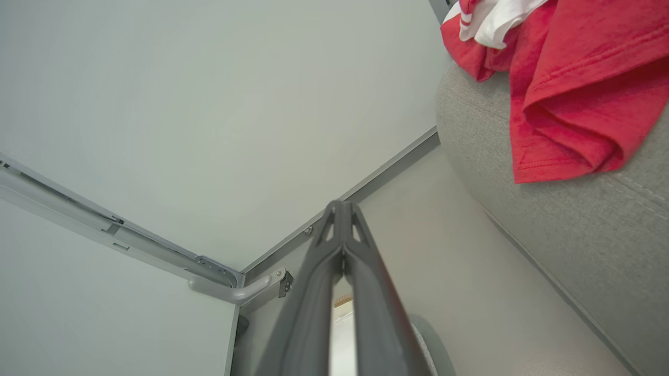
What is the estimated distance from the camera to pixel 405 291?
0.558m

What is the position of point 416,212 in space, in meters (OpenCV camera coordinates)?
(0.213, 0.067, 0.661)

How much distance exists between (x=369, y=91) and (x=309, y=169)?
0.860ft

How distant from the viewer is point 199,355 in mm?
639

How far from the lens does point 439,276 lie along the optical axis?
52.7 cm

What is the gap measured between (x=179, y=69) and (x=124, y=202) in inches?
16.57

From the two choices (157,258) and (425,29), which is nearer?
(425,29)

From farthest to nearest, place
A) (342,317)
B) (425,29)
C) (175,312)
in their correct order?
(175,312) → (425,29) → (342,317)

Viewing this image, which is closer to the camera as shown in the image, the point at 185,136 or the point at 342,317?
the point at 342,317

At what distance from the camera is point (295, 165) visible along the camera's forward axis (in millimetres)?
710

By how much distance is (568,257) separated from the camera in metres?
0.216

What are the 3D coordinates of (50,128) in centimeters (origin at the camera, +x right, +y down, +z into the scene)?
(-64.3, -13.3, 54.8)

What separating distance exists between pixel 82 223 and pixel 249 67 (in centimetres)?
56.1

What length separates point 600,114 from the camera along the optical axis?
0.534ft

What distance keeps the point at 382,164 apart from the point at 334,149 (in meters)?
0.153

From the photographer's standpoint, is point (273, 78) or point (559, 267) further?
point (273, 78)

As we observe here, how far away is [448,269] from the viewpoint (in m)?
0.524

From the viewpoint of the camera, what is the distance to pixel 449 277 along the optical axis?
0.516 meters

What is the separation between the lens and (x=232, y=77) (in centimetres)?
56.0

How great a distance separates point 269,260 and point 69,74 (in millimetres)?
750

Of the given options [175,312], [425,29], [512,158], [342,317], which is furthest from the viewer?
[175,312]

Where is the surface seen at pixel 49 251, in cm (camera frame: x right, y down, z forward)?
(-61.2, 13.8, 52.0)

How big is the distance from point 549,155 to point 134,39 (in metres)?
0.686
